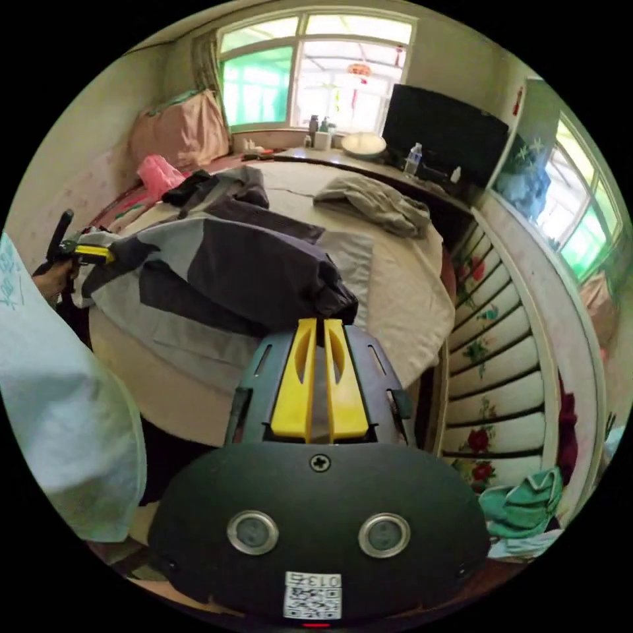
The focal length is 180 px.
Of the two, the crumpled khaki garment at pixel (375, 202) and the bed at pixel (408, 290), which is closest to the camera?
bed
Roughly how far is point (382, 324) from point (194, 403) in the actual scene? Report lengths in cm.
38.6
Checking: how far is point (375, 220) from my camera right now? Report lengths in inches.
21.8
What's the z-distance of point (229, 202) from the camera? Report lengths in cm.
45.0
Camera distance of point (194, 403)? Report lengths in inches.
10.1
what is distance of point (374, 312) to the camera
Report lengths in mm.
378
